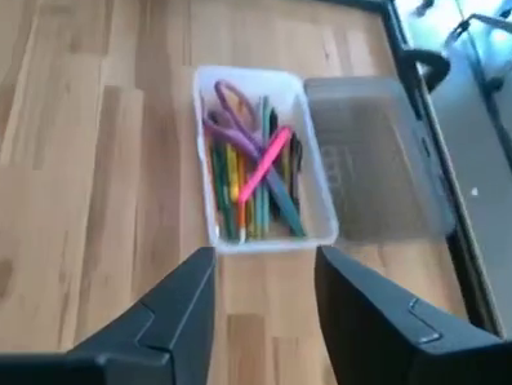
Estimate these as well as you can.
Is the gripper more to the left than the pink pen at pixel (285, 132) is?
yes
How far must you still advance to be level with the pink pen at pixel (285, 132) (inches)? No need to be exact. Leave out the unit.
15
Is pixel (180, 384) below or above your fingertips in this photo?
below
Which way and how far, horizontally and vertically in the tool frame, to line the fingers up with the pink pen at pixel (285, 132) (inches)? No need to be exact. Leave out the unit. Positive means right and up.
2, -2
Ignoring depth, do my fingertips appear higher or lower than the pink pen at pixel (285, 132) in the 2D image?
lower
